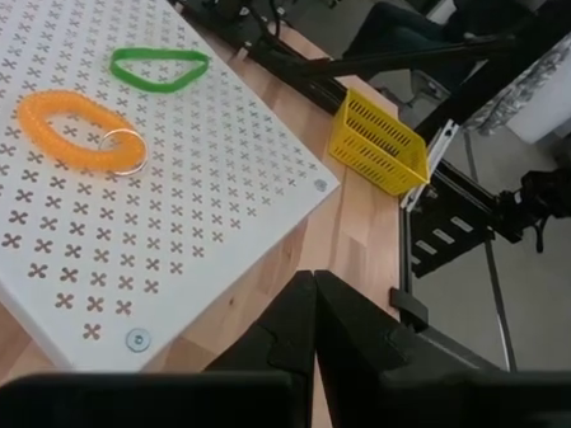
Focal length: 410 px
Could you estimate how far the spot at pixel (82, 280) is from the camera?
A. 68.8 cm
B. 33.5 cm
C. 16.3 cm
C
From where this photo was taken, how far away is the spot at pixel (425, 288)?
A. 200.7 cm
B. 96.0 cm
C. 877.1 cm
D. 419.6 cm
A
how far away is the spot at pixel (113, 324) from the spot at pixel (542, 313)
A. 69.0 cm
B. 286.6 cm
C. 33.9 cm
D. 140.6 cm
B
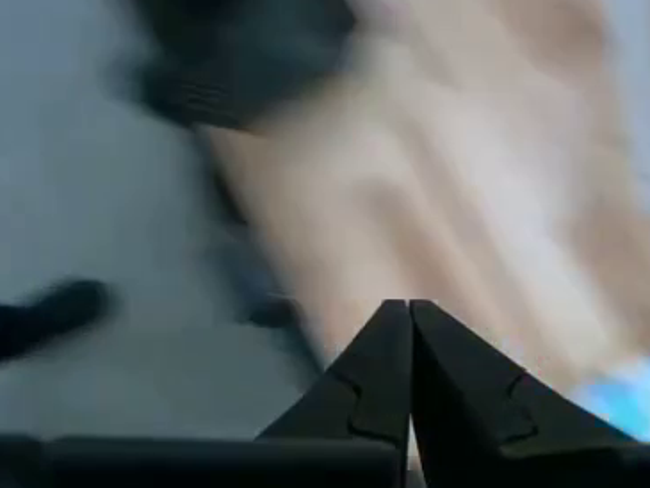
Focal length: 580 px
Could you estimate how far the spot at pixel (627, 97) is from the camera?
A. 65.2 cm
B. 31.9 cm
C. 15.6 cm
B
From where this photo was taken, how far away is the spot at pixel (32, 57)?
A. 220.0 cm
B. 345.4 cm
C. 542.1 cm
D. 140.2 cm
D
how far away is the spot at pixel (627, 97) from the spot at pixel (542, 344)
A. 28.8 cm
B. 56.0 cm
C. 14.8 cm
C
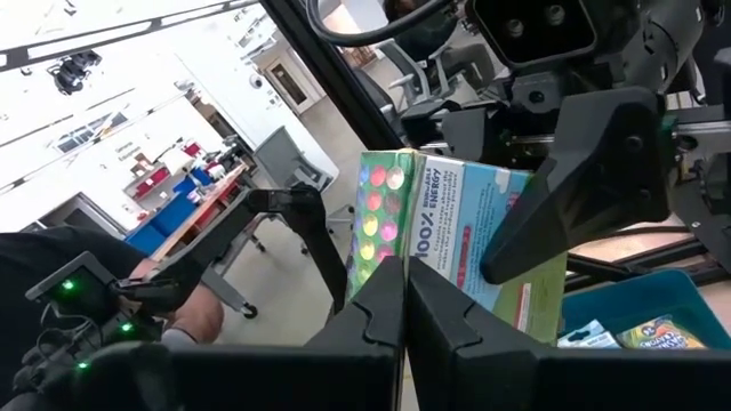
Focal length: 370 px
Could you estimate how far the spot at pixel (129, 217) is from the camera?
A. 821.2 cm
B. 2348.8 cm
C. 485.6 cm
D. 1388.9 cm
C
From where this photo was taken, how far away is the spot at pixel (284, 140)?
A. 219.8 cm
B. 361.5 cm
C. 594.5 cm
B
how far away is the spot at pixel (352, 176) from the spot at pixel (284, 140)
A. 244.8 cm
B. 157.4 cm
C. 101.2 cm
C
